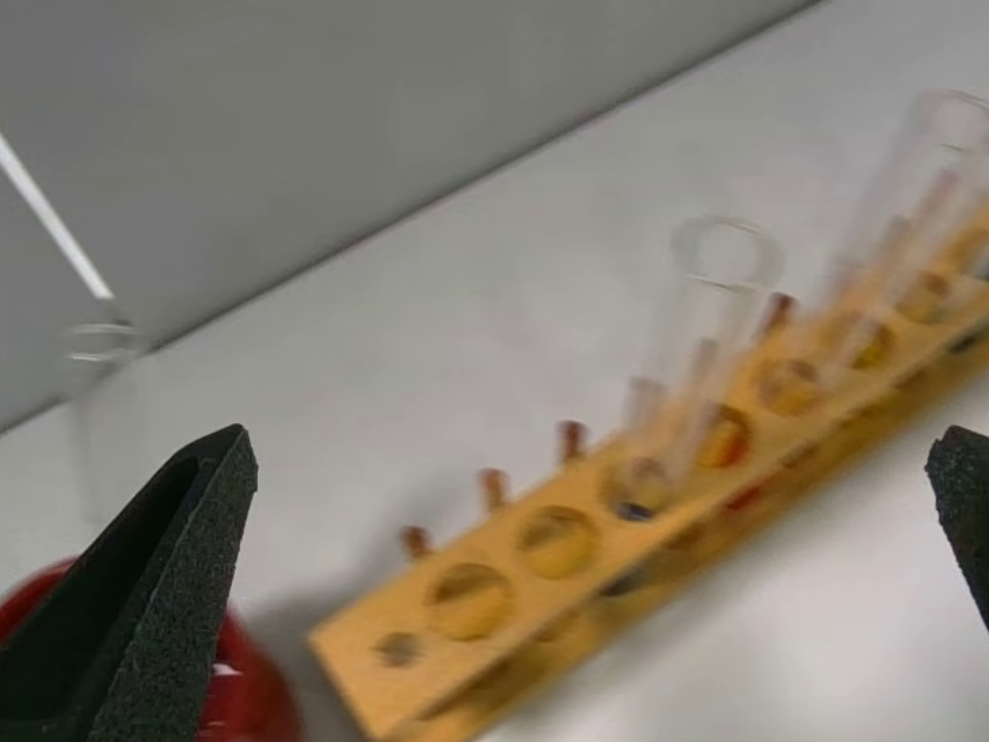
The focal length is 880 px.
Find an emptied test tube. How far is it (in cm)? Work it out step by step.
Location: (103, 388)
Edge pixels: (71, 429), (145, 421)
Size in the image = √((145 − 71)² + (429 − 421)²) = 74 px
Real size ≈ 3.2 cm
Depth = focal length × real size / size in the image = 880 × 3.2 / 74 = 38.1 cm
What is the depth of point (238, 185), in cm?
35.0
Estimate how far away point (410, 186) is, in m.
0.411
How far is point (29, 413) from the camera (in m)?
0.379
